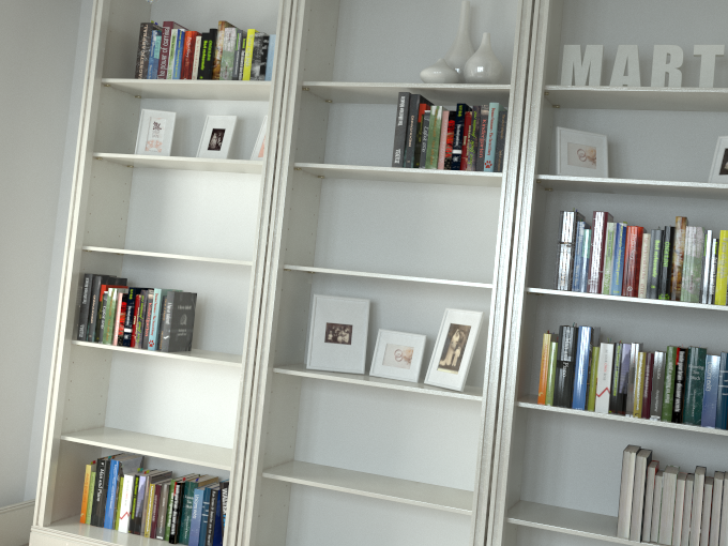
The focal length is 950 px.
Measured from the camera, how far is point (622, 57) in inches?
135

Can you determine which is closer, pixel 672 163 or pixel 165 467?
pixel 672 163

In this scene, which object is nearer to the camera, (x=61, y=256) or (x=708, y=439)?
(x=708, y=439)

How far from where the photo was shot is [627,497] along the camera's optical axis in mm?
3270

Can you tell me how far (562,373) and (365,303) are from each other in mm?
900

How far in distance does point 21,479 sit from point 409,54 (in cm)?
267

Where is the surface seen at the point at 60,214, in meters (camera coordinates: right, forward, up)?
(-1.46, 4.57, 0.28)

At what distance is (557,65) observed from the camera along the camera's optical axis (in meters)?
3.70

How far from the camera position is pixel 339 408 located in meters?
4.00

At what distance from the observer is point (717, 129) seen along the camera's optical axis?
3.50 meters

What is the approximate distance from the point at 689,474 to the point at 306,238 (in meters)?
1.74

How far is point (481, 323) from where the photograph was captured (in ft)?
11.7

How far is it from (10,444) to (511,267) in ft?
8.28

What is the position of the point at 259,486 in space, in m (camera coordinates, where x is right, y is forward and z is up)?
(-0.41, 3.74, -0.83)

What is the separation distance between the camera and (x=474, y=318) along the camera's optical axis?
3595 mm

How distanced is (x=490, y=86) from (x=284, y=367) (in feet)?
4.48

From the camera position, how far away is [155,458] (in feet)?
14.2

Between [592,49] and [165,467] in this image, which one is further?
[165,467]

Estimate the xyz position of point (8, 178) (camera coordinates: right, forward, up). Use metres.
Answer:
(-1.59, 4.25, 0.42)

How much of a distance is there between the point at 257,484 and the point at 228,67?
1.73 m

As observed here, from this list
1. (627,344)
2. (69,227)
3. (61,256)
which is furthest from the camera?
(61,256)

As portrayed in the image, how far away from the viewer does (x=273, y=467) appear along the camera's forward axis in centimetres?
387

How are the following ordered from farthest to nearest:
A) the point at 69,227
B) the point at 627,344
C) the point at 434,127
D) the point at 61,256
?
1. the point at 61,256
2. the point at 69,227
3. the point at 434,127
4. the point at 627,344
